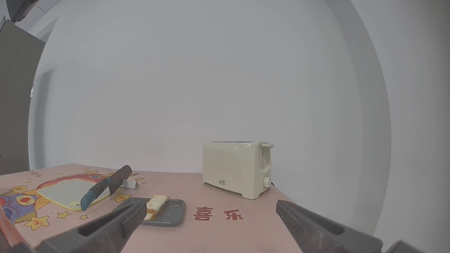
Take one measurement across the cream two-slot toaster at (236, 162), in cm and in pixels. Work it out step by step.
Real size ≈ 15.3 cm
Endpoints: (235, 192), (238, 141)
Apparent size = √((238 − 235)² + (192 − 141)²) = 51 px
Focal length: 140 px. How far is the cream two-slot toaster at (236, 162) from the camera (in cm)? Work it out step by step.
Distance = focal length × real size ÷ apparent size = 140 × 15.3 ÷ 51 = 42.0 cm
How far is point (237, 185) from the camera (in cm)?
38.6
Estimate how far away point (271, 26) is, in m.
0.668
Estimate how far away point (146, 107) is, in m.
0.669
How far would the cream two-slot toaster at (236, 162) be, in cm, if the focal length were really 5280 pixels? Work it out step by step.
Distance = focal length × real size ÷ apparent size = 5280 × 15.3 ÷ 51 = 1584.0 cm
